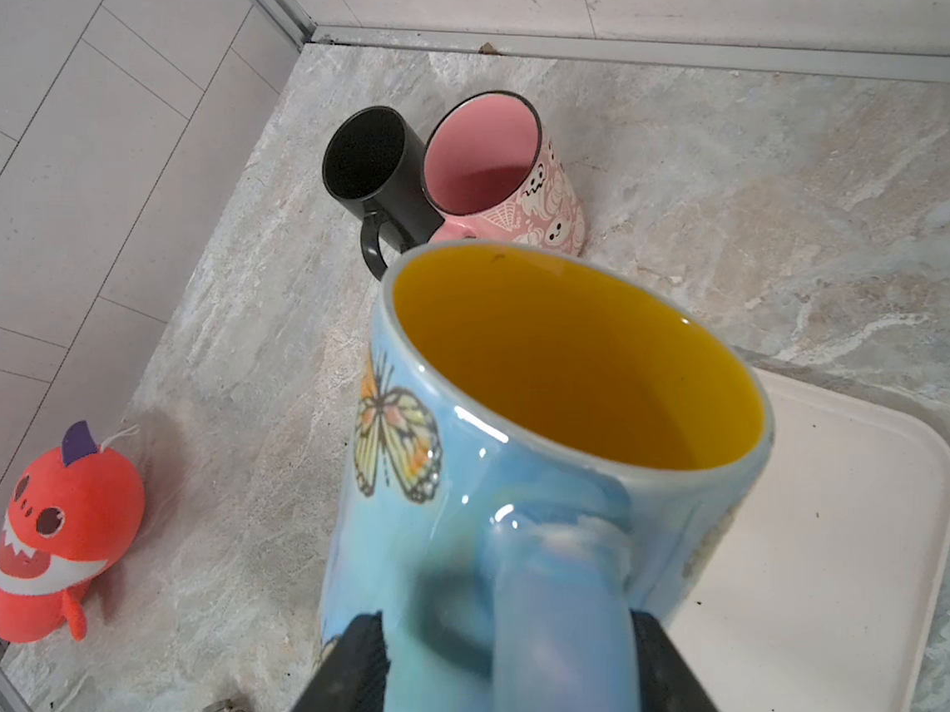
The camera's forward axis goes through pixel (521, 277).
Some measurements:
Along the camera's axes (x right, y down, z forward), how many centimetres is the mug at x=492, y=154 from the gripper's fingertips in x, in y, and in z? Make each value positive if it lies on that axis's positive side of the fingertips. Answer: (-0.5, -16.7, 31.1)
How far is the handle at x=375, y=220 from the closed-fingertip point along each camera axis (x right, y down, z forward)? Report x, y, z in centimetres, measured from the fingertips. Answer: (-9.6, -12.8, 34.0)
